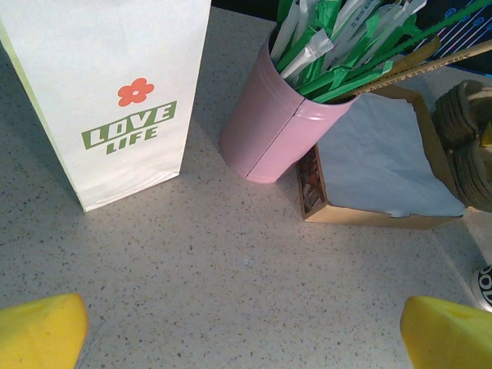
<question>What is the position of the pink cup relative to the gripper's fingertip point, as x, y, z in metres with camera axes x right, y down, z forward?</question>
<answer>(0.035, -0.101, 0.216)</answer>
